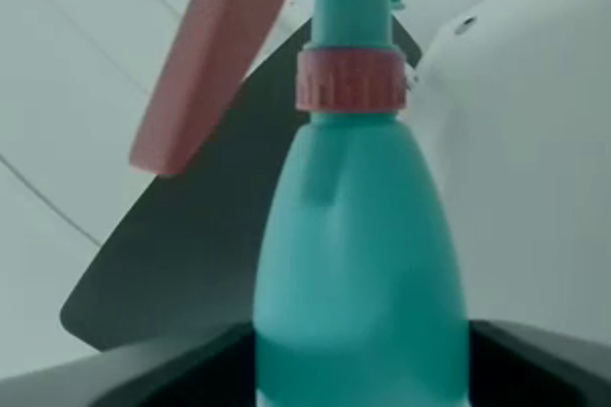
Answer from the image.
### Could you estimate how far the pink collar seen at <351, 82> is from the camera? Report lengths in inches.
2.6 inches or so.

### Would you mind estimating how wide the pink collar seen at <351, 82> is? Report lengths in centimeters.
About 1.4 centimeters.

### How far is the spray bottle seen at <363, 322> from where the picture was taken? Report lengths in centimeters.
I'd estimate 6.4 centimeters.

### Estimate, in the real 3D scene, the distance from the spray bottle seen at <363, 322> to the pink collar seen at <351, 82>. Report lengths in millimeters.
It comes to 54 millimeters.

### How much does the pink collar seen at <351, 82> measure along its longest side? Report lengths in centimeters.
Roughly 2.7 centimeters at its longest.

